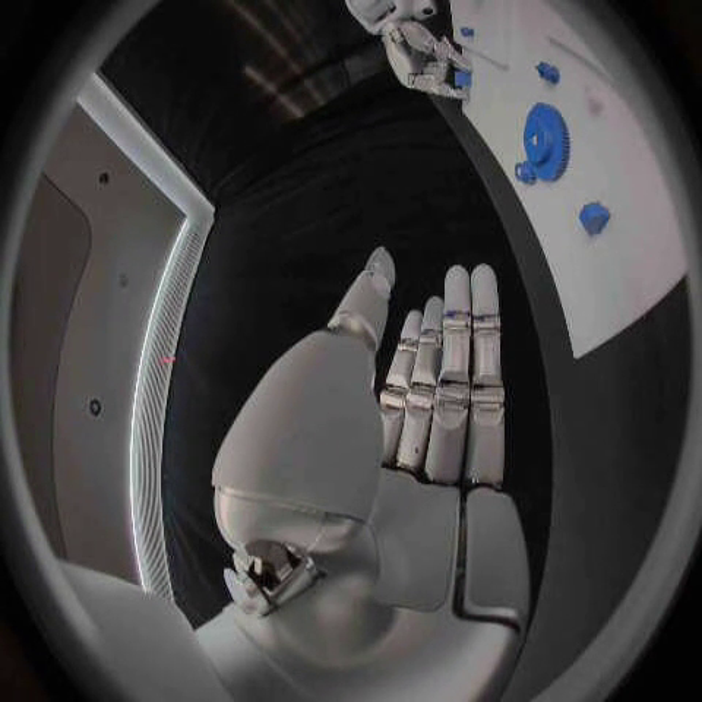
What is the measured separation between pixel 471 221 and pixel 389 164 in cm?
53.6

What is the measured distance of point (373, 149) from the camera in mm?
952

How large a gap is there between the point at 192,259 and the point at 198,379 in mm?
923

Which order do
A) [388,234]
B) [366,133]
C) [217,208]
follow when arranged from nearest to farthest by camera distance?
[388,234] → [366,133] → [217,208]

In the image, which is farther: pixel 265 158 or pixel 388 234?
pixel 265 158

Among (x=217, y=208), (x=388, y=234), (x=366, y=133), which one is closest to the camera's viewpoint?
(x=388, y=234)

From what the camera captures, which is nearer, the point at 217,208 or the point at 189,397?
the point at 189,397

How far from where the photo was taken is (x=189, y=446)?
2.627 feet

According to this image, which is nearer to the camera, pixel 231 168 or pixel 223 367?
pixel 223 367

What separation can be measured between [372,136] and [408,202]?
660mm

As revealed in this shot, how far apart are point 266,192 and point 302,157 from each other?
341 millimetres

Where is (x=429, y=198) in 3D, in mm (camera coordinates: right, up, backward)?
(326, 534, -729)

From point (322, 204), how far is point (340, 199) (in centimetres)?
10.1

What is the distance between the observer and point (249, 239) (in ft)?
3.56

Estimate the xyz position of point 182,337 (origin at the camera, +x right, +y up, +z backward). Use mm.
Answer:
(-1194, 87, -1084)

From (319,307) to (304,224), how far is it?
445 mm

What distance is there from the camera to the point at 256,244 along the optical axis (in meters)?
1.03

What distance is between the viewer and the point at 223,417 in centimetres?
77.2

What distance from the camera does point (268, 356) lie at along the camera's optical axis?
0.77 m

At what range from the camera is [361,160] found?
3.122 feet

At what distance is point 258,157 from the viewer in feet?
3.84

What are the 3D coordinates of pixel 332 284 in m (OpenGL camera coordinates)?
(-0.081, 0.215, -0.766)

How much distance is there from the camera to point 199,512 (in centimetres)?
67.0
